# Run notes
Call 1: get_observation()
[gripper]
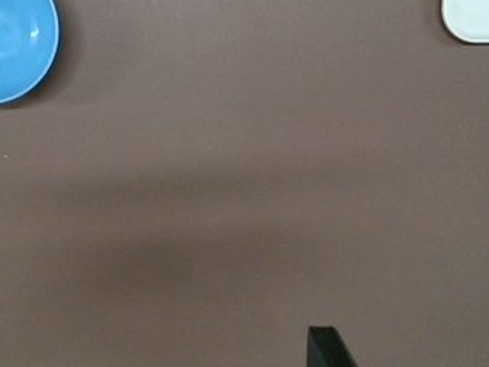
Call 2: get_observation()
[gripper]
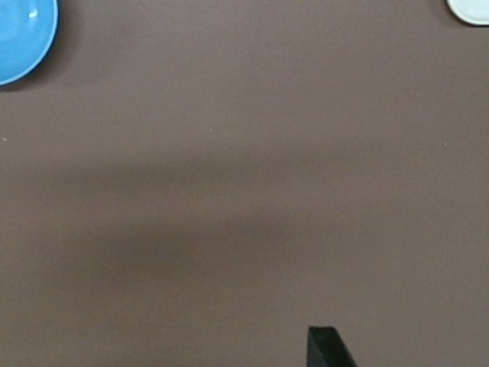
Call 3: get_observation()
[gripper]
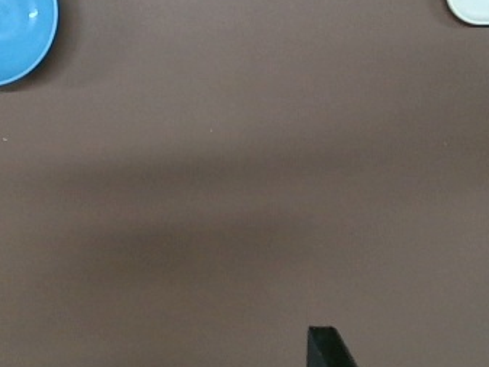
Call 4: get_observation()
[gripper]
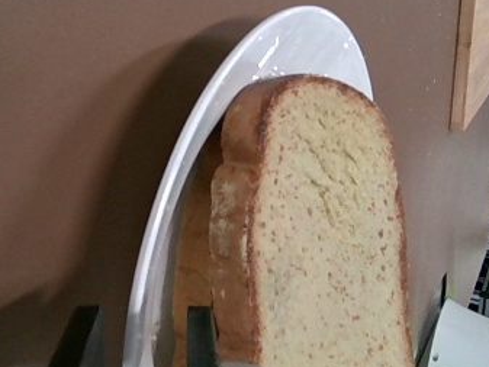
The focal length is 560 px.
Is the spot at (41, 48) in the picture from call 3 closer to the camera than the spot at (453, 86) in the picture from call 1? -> yes
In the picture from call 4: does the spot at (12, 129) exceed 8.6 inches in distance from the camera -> no
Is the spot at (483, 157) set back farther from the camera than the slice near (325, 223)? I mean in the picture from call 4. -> yes
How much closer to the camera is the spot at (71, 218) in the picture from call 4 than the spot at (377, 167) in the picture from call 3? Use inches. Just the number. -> 16.1
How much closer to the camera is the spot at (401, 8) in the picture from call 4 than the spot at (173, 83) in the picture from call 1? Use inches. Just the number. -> 3.1
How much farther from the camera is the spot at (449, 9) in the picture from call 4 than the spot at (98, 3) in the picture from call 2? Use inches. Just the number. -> 4.7
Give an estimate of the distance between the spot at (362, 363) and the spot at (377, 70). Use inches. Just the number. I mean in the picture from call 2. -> 12.0
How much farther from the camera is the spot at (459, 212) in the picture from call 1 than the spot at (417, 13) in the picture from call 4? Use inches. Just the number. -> 3.5
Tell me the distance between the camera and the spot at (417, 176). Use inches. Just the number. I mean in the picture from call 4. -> 23.6
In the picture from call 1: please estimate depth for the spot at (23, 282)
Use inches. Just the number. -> 22.2
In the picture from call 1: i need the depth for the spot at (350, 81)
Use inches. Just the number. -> 21.9
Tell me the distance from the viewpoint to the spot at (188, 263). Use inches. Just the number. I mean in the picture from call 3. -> 22.8
